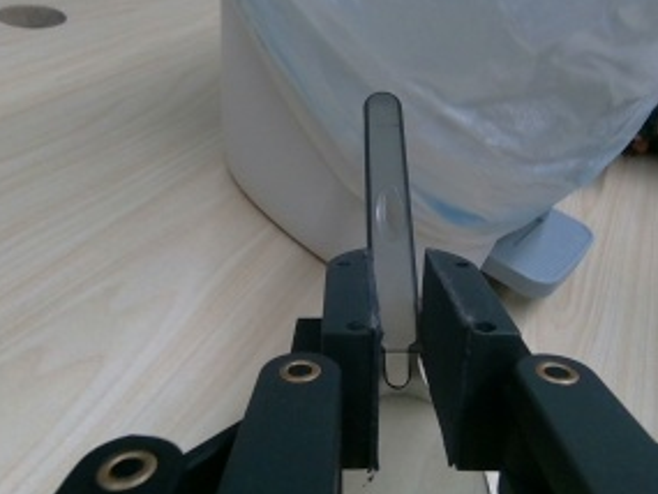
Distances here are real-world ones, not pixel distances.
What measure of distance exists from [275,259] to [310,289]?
0.083ft

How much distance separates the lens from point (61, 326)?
20.8 cm

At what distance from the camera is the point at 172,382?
19.7 centimetres

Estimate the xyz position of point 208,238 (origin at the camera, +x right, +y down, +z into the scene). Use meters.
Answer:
(-0.061, -0.004, 0.258)

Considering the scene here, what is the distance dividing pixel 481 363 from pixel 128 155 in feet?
0.898

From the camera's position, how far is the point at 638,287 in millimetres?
285

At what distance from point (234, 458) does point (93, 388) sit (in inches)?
6.22

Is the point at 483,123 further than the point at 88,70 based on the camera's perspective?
No

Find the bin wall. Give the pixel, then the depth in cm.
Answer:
[266,155], 25.0 cm

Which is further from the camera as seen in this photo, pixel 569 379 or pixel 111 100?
pixel 111 100

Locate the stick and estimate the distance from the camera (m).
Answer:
[386, 190], 0.119 m

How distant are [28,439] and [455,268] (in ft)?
0.529

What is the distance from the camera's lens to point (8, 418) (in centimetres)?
17.7

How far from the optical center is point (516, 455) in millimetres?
72

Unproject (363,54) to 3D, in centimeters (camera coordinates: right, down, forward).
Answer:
(1.1, -6.2, 16.3)

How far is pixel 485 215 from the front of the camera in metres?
0.194

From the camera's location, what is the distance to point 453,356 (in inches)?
3.15

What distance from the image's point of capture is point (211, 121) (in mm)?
341

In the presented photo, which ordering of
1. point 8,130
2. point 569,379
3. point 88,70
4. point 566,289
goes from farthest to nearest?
point 88,70, point 8,130, point 566,289, point 569,379
